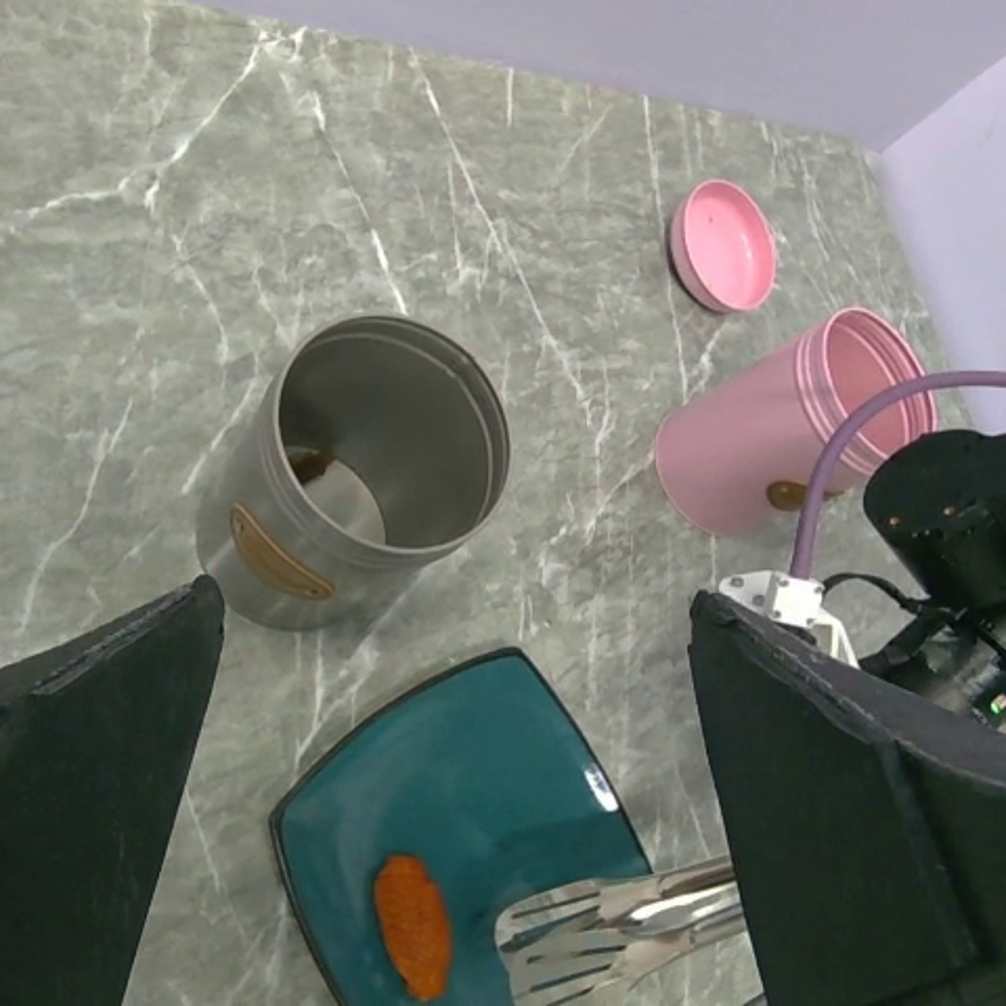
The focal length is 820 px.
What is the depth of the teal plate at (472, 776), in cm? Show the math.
Physical span ≈ 18.7 cm
Edge pixels: (306, 941), (597, 762)
Span in pixels = √((597 - 306)² + (941 - 762)²) = 342 px
Distance = focal length × physical span / span in pixels = 820 × 18.7 / 342 = 44.8 cm
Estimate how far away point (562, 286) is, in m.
0.62
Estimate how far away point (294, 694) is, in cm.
43.1
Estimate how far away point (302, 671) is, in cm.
43.6
